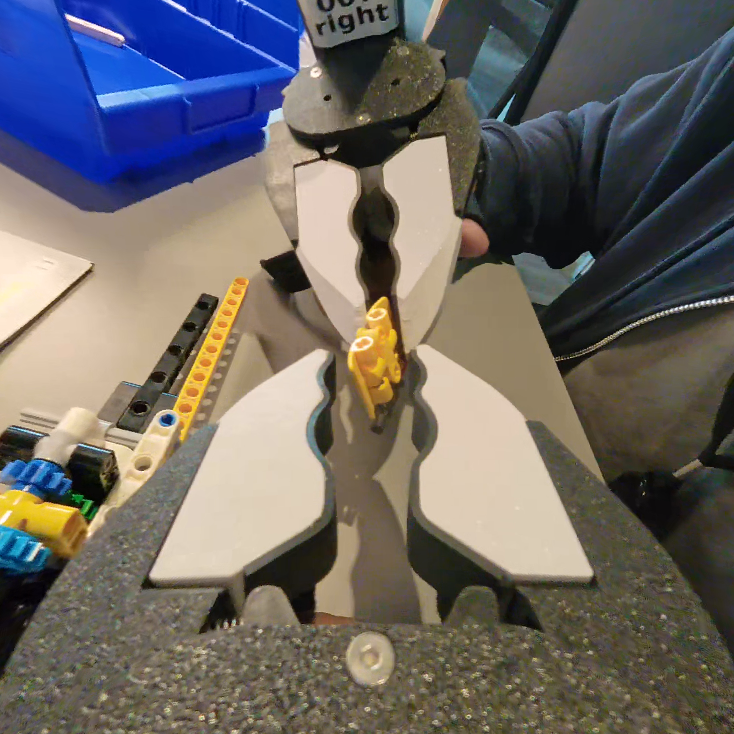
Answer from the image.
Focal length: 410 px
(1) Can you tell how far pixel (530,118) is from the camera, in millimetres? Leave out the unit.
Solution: 696
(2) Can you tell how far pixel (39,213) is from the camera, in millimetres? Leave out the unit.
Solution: 229
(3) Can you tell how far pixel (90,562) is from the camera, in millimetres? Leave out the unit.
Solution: 64
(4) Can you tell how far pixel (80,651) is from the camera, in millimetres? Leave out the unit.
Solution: 53
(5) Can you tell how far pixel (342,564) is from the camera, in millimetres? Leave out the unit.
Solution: 158
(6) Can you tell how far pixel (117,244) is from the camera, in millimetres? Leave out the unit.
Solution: 233
